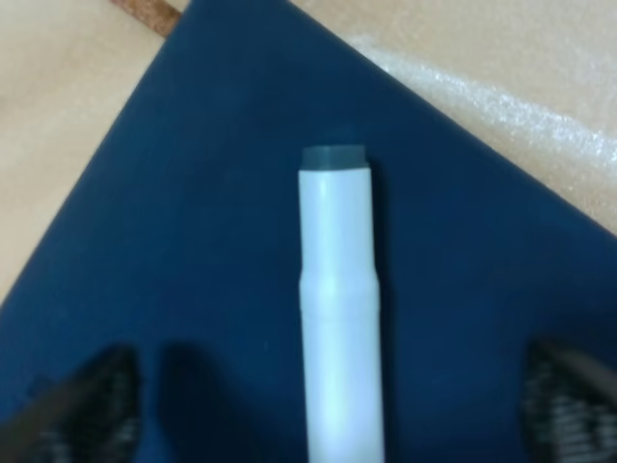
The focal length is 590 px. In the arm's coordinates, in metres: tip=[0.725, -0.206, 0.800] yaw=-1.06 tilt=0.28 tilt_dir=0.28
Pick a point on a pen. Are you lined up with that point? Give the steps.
Pen: pixel (336, 309)
Spot straight below the gripper: (314, 353)
Offset right in the picture: about 0.006 m
Offset up in the picture: about 0.010 m
Picture right, in the arm's axes = (cos(yaw), sin(yaw)) = (cos(-1.06), sin(-1.06)) = (0.489, -0.872)
Picture up, in the arm's axes = (-sin(yaw), cos(yaw)) = (0.872, 0.489)
Move = offset right * picture right + offset up * picture up = 0.006 * (0.489, -0.872) + 0.010 * (0.872, 0.489) = (0.012, 0.000) m
New position = tip + move = (0.725, -0.206) + (0.012, 0.000) = (0.737, -0.206) m
Length of the move = sqrt(0.012^2 + 0.000^2) = 0.012 m
Lined up (within 0.02 m)? 0.012 < 0.02, so yes
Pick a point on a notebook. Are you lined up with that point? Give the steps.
Notebook: pixel (194, 241)
Spot straight below the gripper: (314, 353)
Offset right in the picture: about -0.029 m
Offset up in the picture: about 0.024 m
Picture right, in the arm's axes = (cos(yaw), sin(yaw)) = (cos(-1.06), sin(-1.06)) = (0.489, -0.872)
Picture up, in the arm's axes = (-sin(yaw), cos(yaw)) = (0.872, 0.489)
Move = offset right * picture right + offset up * picture up = -0.029 * (0.489, -0.872) + 0.024 * (0.872, 0.489) = (0.007, 0.037) m
New position = tip + move = (0.725, -0.206) + (0.007, 0.037) = (0.732, -0.169) m
Length of the move = sqrt(0.007^2 + 0.037^2) = 0.038 m
Lined up (within 0.02 m)? 0.038 >= 0.02, so no
